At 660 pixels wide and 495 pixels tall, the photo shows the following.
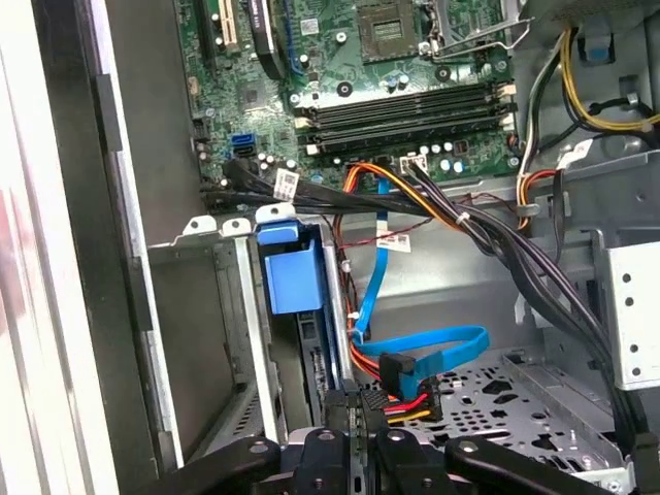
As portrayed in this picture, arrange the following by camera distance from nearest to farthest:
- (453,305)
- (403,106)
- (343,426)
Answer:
(343,426) → (403,106) → (453,305)

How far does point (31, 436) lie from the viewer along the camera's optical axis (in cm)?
35.9

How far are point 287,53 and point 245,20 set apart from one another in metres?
0.048

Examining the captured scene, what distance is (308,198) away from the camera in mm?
252

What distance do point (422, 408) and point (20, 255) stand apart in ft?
1.175

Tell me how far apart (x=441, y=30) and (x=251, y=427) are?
0.988 ft

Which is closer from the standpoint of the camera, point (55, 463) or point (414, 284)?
point (414, 284)

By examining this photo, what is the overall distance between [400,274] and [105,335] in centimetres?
22.6

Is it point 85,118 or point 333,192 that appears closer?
point 85,118

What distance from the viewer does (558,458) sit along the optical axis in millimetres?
197

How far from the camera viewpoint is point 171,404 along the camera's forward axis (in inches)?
6.88

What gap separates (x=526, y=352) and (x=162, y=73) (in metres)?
0.341

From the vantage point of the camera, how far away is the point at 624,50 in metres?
0.309

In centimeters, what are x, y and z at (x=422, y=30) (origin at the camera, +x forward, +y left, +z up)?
(30.6, -7.1, 16.7)

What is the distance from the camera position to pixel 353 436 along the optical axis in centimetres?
12.7

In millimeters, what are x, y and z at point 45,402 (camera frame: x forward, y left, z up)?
(357, 248, -133)

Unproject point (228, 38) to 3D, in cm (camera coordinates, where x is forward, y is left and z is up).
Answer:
(30.1, 7.3, 15.8)

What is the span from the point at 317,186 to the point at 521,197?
15.1 centimetres

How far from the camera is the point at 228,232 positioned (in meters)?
0.178

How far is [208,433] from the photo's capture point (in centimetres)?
24.6

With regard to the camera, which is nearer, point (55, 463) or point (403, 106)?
point (403, 106)

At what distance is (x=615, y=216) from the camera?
0.691 feet

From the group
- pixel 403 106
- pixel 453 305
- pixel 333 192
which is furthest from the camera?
pixel 453 305
